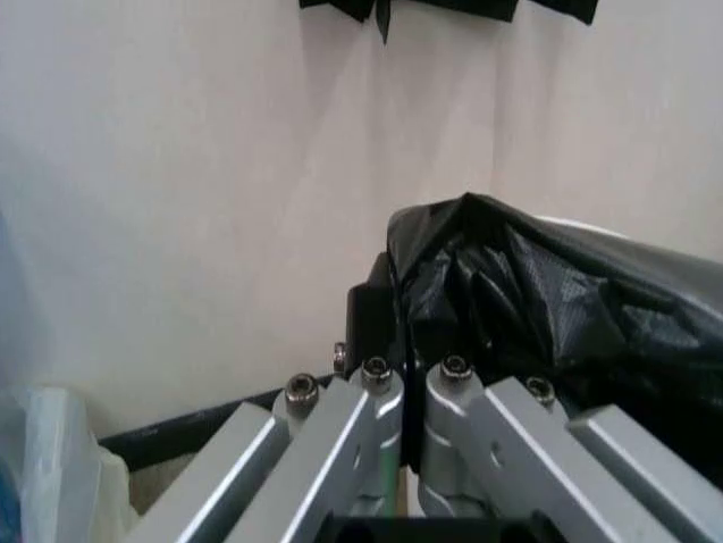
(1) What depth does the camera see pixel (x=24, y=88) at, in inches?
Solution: Roughly 11.7 in from the viewpoint.
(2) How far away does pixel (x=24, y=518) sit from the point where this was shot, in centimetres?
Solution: 32.7 cm or so.
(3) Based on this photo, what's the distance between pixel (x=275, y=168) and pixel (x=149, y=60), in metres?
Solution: Estimated: 0.127 m.
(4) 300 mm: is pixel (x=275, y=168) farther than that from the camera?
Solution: Yes
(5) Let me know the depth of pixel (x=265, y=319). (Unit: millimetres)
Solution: That's 456 mm.
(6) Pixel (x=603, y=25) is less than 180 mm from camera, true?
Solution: No
